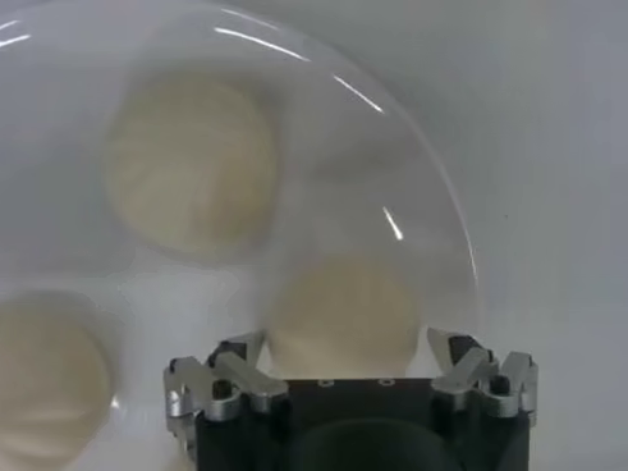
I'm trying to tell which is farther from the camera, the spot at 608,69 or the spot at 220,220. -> spot at 608,69
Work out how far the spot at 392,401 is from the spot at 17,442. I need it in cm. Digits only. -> 17.3
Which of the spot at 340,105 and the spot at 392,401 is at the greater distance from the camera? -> spot at 340,105
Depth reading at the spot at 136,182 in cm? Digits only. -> 20.1
